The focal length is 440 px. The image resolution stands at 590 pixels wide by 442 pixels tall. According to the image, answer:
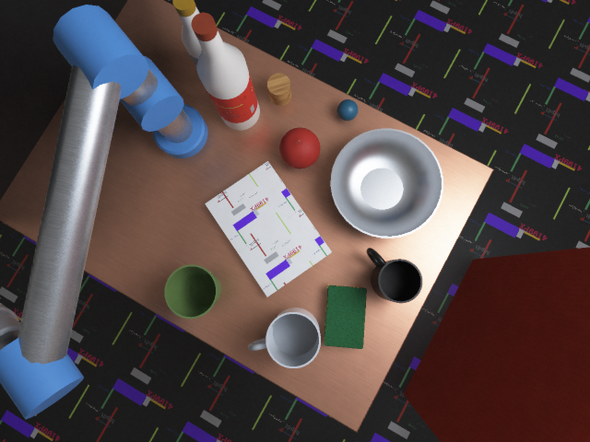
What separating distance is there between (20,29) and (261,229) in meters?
0.511

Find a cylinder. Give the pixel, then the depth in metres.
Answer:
[279,89], 0.803 metres

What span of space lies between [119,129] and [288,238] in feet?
1.306

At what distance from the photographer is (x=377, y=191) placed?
2.695 feet

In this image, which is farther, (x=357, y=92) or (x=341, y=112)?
(x=357, y=92)

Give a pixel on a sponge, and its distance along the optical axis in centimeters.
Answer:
[345, 317], 77.4 centimeters

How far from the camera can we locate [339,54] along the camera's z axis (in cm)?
177.1

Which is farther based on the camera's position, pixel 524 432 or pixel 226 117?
pixel 524 432

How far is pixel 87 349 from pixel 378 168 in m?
1.392

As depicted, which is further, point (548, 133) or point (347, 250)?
point (548, 133)

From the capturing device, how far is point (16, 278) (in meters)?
1.704

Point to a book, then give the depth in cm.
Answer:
(267,228), 81.2 cm

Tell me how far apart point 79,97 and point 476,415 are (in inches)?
41.61

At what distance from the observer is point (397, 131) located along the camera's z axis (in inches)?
30.66

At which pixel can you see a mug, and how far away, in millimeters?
(395,278), 800 millimeters

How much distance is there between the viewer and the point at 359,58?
1.766 m

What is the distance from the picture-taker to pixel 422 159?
79.8 cm

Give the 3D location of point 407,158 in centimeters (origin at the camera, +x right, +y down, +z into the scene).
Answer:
(20.9, -11.6, 81.4)

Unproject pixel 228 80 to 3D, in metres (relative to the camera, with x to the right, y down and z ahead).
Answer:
(-0.100, -0.210, 0.654)

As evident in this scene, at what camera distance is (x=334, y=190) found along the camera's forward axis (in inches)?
30.85

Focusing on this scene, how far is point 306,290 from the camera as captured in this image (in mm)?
807
